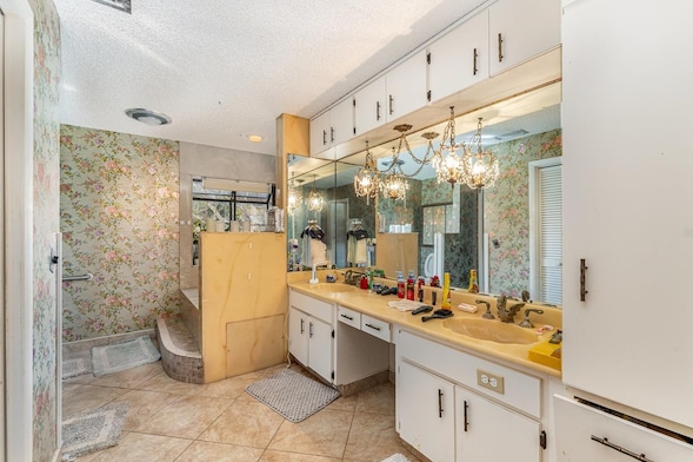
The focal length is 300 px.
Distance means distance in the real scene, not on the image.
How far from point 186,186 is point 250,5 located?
116 inches

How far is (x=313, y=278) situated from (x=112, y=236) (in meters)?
2.54

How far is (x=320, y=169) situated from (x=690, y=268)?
9.44ft

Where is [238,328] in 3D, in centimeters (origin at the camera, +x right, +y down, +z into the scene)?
(-101, 91, 284)

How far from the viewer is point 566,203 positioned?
105 cm

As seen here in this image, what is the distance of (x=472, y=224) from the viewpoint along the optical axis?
6.98ft

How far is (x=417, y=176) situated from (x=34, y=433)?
2.68m

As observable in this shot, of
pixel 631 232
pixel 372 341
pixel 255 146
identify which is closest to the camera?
pixel 631 232

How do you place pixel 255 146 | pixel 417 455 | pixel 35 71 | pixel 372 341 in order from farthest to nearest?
1. pixel 255 146
2. pixel 372 341
3. pixel 417 455
4. pixel 35 71

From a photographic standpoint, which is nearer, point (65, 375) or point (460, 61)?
point (460, 61)

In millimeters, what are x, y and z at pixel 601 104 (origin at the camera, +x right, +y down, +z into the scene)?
(810, -401, 953)

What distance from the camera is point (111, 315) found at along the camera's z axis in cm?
362

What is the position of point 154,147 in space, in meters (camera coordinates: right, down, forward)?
(-2.43, -1.05, 3.86)

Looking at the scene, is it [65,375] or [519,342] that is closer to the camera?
[519,342]

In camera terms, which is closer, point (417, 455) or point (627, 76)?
point (627, 76)

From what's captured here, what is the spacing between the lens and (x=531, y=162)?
6.03 feet

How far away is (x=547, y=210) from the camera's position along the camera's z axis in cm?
177

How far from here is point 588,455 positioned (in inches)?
38.6

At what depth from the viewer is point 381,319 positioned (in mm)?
1926

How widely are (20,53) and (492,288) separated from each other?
2629mm

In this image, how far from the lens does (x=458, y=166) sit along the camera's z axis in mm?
2088

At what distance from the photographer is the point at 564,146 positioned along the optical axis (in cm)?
104

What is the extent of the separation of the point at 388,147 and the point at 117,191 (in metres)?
3.27
